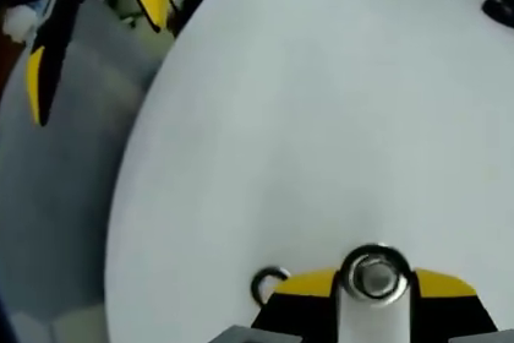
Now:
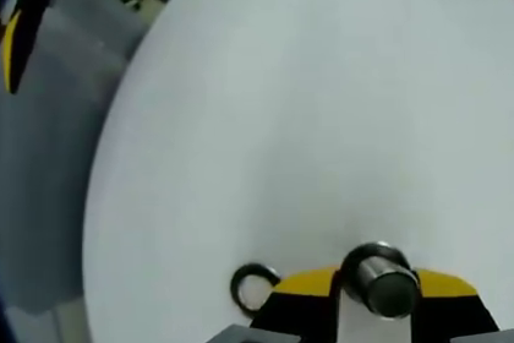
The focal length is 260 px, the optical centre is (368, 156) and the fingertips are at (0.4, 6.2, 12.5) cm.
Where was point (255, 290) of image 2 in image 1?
[271, 288]
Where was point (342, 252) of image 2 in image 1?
[343, 254]
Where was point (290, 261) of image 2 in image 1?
[300, 265]
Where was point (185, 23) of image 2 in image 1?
[193, 55]
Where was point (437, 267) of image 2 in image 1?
[435, 268]
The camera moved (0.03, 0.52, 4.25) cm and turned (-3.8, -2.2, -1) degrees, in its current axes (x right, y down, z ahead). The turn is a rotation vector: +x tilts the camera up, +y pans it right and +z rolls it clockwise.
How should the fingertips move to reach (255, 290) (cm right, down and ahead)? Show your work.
Match in image 1: (271, 288)
Lens distortion: noticeable, but triangulation still works here
Without the rotation = (271, 288) rotated by (3.8, 2.2, 1) degrees = (283, 264)
Disparity in x = 283 - 255 = 28 px
Pixels from centre = 283 - 368 = -85 px
Depth = (focal length * move right - pixels from centre * move ahead) / disparity = (260 * 0.03 - (-85) * 4.25) / 28 = (7.8 - (-361.25)) / 28 = 369.05 / 28 = 13.2 cm
Right of the camera: about -6.8 cm
Down from the camera: about 8.1 cm
From the fingertips = (right, down, depth) - fingertips = (-6.8, 8.1, 13.2) - (0.4, 6.2, 12.5) = (-7.2, 1.9, 0.7) cm
Would the fingertips close on that exact spot? no
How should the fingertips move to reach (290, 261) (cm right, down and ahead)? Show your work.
Match in image 1: (300, 265)
Lens distortion: noticeable, but triangulation still works here
Without the rotation = (300, 265) rotated by (3.8, 2.2, 1) degrees = (310, 243)
Disparity in x = 310 - 290 = 20 px
Pixels from centre = 310 - 368 = -58 px
Depth = (focal length * move right - pixels from centre * move ahead) / disparity = (260 * 0.03 - (-58) * 4.25) / 20 = (7.8 - (-246.5)) / 20 = 254.3 / 20 = 12.7 cm
Right of the camera: about -4.2 cm
Down from the camera: about 5.6 cm
From the fingertips = (right, down, depth) - fingertips = (-4.2, 5.6, 12.7) - (0.4, 6.2, 12.5) = (-4.6, -0.6, 0.2) cm
Would the fingertips close on that exact spot? maybe
